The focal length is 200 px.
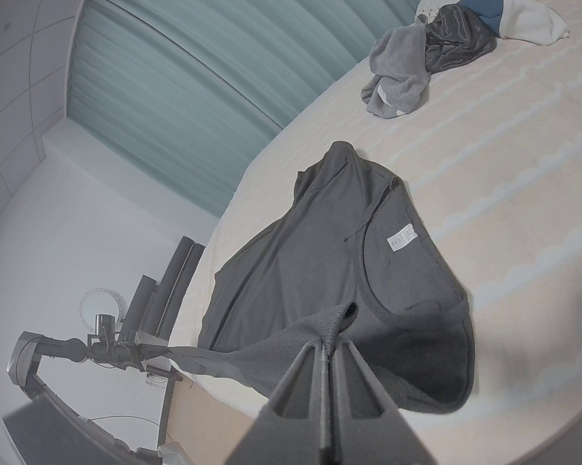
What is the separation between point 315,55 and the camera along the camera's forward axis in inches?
43.77

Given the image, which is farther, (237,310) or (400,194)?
(237,310)

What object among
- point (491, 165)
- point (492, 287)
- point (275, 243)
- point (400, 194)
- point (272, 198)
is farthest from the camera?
point (272, 198)

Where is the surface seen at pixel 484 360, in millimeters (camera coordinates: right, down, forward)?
(128, 89, 84)

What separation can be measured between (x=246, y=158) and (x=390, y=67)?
181.0 cm

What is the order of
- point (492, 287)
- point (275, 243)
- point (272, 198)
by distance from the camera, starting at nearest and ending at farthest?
point (492, 287), point (275, 243), point (272, 198)

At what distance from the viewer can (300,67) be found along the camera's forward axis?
47.20 inches

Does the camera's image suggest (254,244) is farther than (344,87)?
No

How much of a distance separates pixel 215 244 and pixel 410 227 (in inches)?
36.21

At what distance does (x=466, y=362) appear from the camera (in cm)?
9.1

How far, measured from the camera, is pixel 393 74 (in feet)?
0.910

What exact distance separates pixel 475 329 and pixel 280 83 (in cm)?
170.9

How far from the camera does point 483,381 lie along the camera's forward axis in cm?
7.7

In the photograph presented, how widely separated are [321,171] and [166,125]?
2145 mm

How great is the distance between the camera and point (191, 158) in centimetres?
206.1

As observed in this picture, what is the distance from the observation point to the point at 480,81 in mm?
185

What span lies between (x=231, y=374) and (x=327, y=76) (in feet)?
5.401

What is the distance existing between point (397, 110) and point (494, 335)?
0.377m

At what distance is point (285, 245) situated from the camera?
0.383m

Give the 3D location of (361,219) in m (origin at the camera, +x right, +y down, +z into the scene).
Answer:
(0.092, -0.018, 0.253)

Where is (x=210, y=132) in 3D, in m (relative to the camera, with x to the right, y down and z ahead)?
(-0.783, -0.934, 1.780)

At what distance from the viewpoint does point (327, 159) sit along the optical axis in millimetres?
374

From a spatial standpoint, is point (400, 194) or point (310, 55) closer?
point (400, 194)
